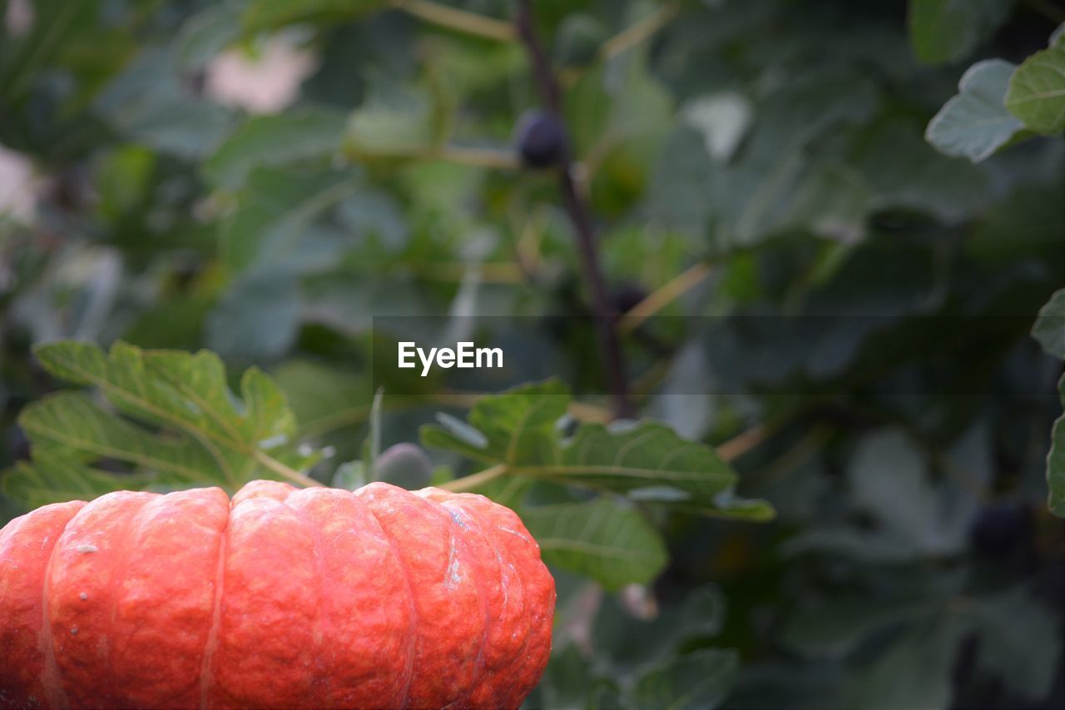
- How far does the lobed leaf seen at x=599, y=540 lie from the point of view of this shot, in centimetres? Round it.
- Roughly 91 centimetres.
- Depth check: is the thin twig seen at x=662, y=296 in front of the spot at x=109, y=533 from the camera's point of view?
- no
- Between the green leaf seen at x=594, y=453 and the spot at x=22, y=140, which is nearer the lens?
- The nearer one is the green leaf seen at x=594, y=453.
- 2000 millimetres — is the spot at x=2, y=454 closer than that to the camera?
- yes
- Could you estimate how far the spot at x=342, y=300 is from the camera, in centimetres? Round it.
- The camera is 126 centimetres from the spot at x=342, y=300.
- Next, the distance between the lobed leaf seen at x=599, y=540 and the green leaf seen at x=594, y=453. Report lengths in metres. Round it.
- roughly 0.09 metres
